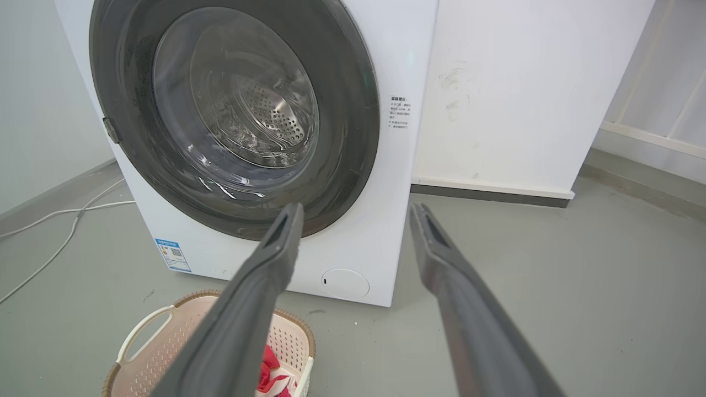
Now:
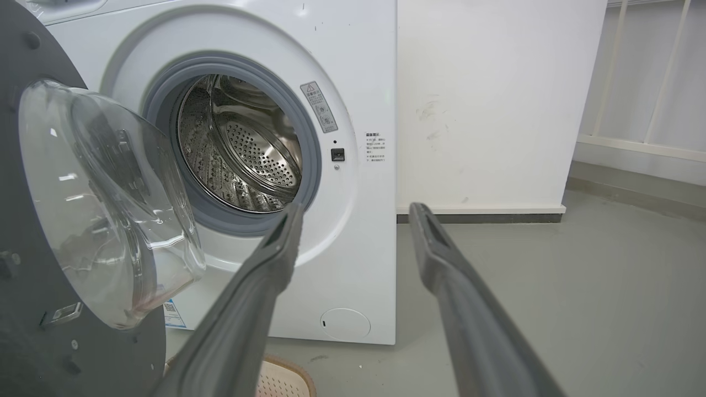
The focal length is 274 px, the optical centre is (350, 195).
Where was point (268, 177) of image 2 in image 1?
[277, 132]
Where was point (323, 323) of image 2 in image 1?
[324, 281]
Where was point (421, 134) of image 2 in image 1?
[440, 102]
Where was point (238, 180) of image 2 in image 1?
[248, 131]
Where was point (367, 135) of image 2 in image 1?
[392, 99]
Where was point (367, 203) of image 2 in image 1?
[382, 171]
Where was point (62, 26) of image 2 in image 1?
out of view
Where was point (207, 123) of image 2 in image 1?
[219, 69]
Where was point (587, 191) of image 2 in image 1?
[599, 180]
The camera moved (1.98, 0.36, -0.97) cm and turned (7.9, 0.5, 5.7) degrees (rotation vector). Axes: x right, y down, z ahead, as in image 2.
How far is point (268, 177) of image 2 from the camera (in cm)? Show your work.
Match in image 1: (277, 132)
Lens distortion: small
Without the rotation = (277, 132) rotated by (-7.9, -0.5, -5.7) degrees = (272, 178)
Parallax in x = 272 − 268 = 4 px, too small to triangulate
Depth by eye ≈ 90.3 cm
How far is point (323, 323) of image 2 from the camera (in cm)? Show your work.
Match in image 1: (324, 281)
Lens distortion: small
Without the rotation = (324, 281) rotated by (-7.9, -0.5, -5.7) degrees = (331, 327)
Parallax in x = 331 − 323 = 8 px, too small to triangulate
Depth by eye ≈ 62.3 cm
